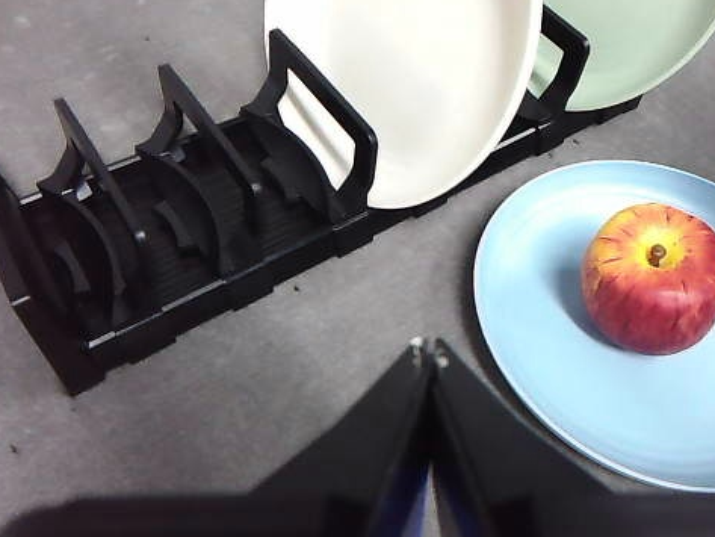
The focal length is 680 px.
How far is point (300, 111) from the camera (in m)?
0.430
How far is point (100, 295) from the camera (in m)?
0.345
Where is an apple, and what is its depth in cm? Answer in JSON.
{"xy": [656, 268], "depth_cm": 33.2}
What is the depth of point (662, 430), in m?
0.341
